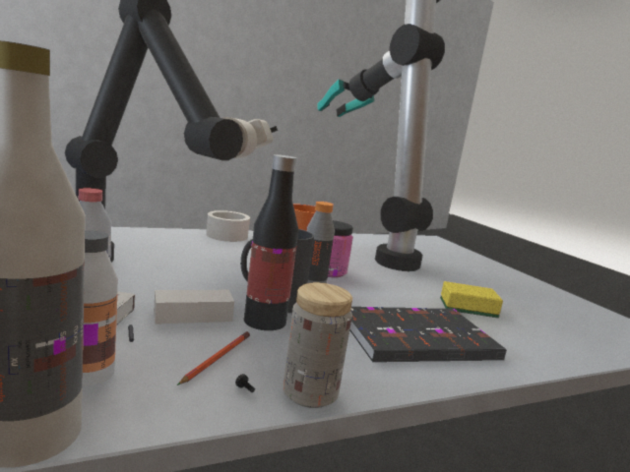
Q1. Q: distance between the block seen at 193,306 and the sponge seen at 472,299?
A1. 0.459 m.

Q2. Pixel 249,403 is how far from the pencil seen at 214,358?
A2. 0.083 m.

Q3. What distance separates the sponge seen at 472,299 from the camera?
A3. 0.774 m.

Q4. Estimate depth: the block seen at 193,306.
A4. 0.601 m.

Q5. Which is nearer to the camera, would you say: the pencil seen at 214,358 or pixel 419,311?
A5. The pencil seen at 214,358.

